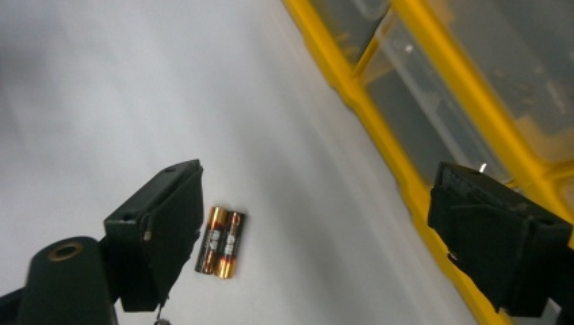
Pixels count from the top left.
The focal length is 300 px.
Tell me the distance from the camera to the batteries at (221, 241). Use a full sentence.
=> The batteries at (221, 241) lie at roughly 0.220 meters from the camera.
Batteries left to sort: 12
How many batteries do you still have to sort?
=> I have 12 batteries left to sort.
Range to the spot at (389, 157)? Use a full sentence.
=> In camera coordinates, the spot at (389, 157) has a depth of 0.246 meters.
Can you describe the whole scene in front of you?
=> I'm looking at a smooth, pale grey surface with two copper-and-black batteries lying next to each other near my left gripper finger. A yellow frame with clear, see-through compartments runs diagonally along the right side. My black gripper fingers show at the lower left and lower right.
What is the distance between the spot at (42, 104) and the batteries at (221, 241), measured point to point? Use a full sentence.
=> The direct distance between the spot at (42, 104) and the batteries at (221, 241) works out to 0.191 meters.
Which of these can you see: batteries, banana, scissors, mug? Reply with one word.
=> Batteries
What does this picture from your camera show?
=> Two small batteries lie side by side on a pale surface between dark gripper fingers, with a yellow-framed storage unit to the right.
